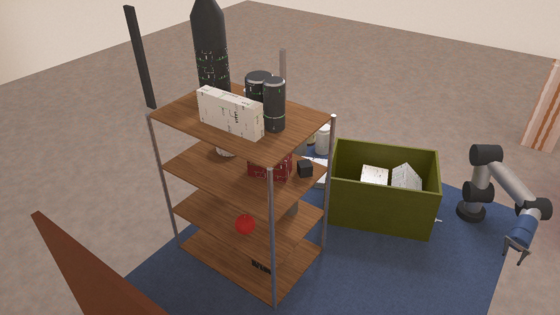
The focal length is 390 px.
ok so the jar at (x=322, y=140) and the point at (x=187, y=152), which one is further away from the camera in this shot Checking the jar at (x=322, y=140) against the point at (x=187, y=152), the farther from the camera turns out to be the jar at (x=322, y=140).
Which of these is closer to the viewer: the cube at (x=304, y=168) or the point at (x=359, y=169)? Between the cube at (x=304, y=168) and the point at (x=359, y=169), the lens is nearest to the cube at (x=304, y=168).
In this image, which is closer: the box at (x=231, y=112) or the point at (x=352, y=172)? Of the box at (x=231, y=112) and the point at (x=352, y=172), the one in front from the camera's view is the box at (x=231, y=112).
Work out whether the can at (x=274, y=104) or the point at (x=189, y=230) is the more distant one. Between the can at (x=274, y=104) and the point at (x=189, y=230), the greater distance from the camera belongs to the point at (x=189, y=230).
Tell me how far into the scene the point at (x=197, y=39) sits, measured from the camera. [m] Relative to the camera, the point at (x=197, y=39) sits at a depth of 1.01 meters.
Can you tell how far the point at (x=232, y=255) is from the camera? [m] Measured from the camera, the point at (x=232, y=255) is 1.34 meters away.
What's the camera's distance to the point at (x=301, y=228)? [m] Measured from the camera, the point at (x=301, y=228) is 1.20 meters away.
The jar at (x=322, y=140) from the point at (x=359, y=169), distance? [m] The segment joining the jar at (x=322, y=140) and the point at (x=359, y=169) has a length of 0.25 meters.
